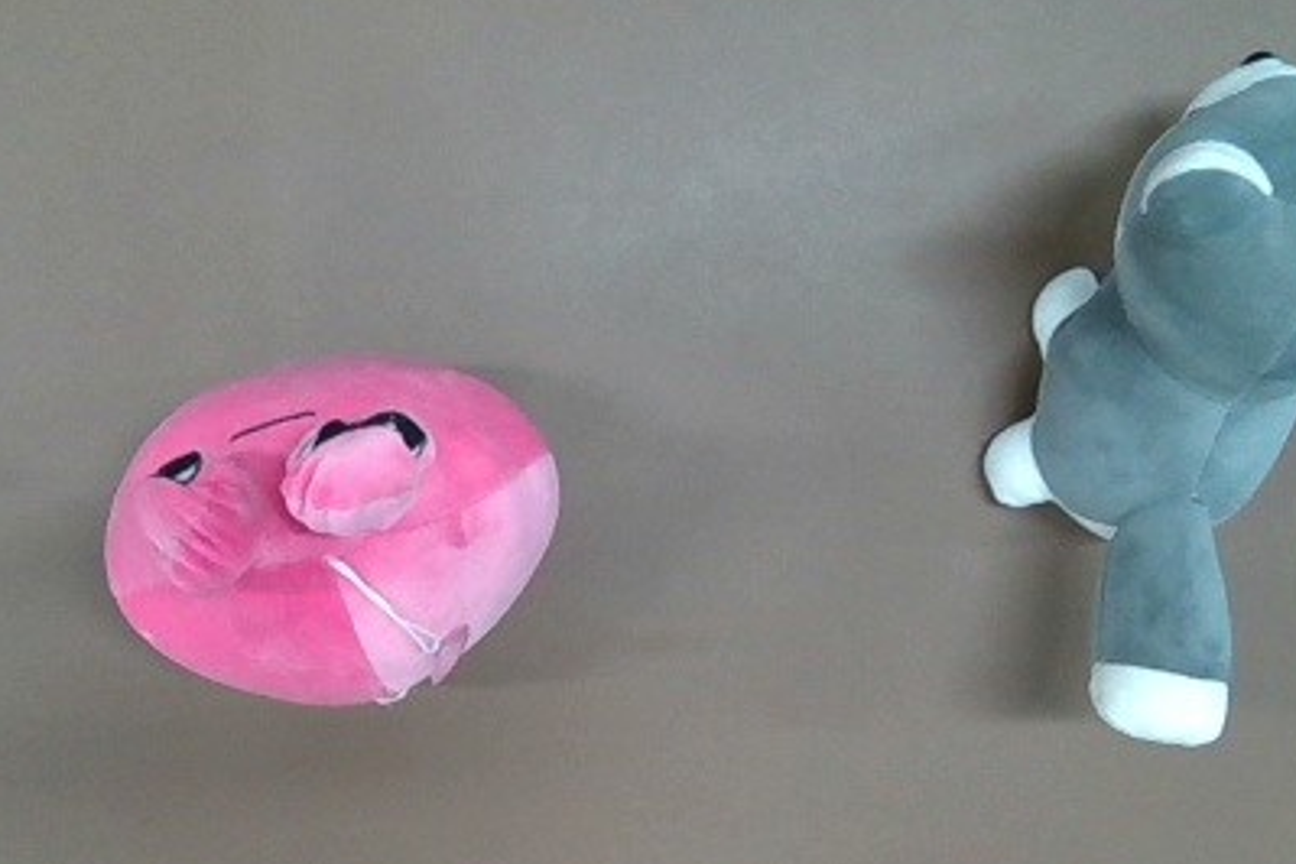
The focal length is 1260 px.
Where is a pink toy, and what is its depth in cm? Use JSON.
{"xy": [326, 524], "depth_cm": 42.4}
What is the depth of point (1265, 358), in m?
0.464
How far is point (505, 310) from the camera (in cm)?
59.3
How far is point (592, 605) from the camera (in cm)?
61.8
